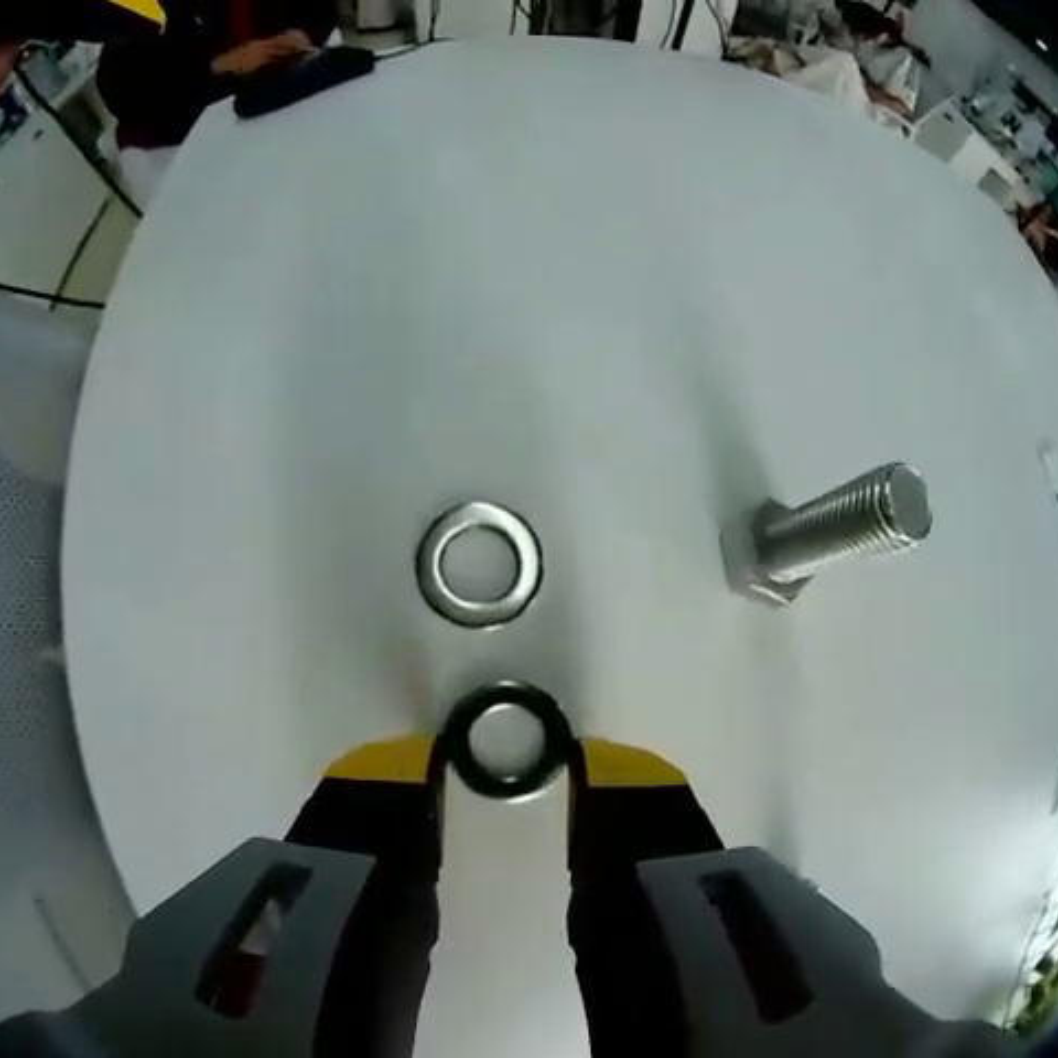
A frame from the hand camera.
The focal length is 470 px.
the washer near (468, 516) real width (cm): 3.5
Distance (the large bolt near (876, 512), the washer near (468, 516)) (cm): 10.7
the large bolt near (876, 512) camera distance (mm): 72
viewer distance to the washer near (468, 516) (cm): 13.6
